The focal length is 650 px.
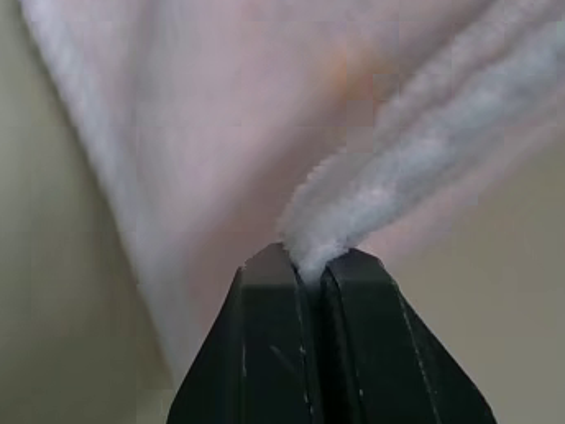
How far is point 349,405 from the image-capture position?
65mm

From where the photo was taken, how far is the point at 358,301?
0.075 m

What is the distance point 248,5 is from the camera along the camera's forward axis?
150 millimetres

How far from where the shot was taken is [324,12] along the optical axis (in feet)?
0.493

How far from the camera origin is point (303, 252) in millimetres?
86

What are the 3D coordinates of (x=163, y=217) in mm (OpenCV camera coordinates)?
(-26, 1, 139)

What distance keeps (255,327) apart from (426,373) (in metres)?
0.018

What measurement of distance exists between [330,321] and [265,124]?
74 mm

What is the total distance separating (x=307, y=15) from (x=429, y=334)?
98 mm

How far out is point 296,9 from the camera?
0.494 feet

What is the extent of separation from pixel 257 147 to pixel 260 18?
0.032 m

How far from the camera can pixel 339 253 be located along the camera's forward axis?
0.281 feet

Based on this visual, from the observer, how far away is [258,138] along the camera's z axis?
14.1cm

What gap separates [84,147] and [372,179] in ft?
0.283

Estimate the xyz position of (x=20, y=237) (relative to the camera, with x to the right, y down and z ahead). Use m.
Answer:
(-0.062, 0.006, 0.150)

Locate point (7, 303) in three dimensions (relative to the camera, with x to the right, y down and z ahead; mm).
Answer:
(-66, 22, 151)

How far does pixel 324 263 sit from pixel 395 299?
0.040 ft

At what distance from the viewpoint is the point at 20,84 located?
0.159 metres
